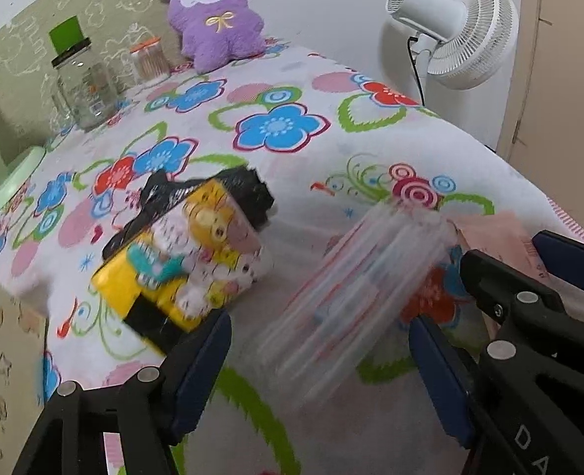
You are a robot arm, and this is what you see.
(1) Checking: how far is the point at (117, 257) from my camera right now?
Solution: 115 mm.
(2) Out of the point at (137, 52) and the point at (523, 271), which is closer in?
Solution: The point at (523, 271) is closer to the camera.
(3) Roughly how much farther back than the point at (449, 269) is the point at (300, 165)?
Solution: My estimate is 71 mm.
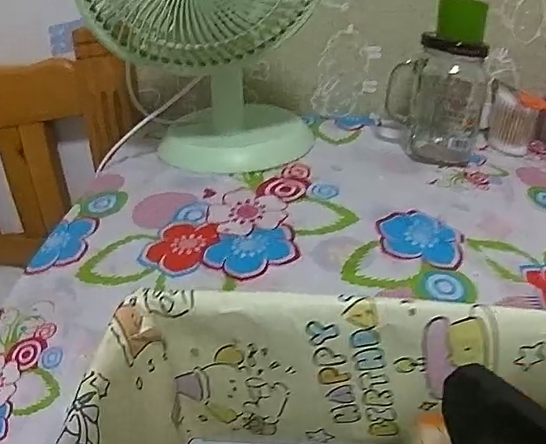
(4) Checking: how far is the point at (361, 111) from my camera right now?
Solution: 627 mm.
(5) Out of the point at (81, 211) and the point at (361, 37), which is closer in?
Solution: The point at (81, 211) is closer to the camera.
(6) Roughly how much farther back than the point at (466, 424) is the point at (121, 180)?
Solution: My estimate is 403 mm.
